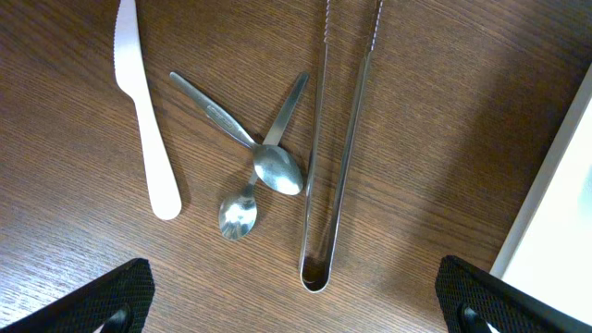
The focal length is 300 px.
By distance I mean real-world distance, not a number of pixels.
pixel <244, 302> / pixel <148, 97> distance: 6.7 inches
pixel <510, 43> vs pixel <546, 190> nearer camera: pixel <546, 190>
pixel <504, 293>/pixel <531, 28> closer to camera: pixel <504, 293>
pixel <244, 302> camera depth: 8.9 inches
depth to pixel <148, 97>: 8.9 inches
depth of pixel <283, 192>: 8.8 inches
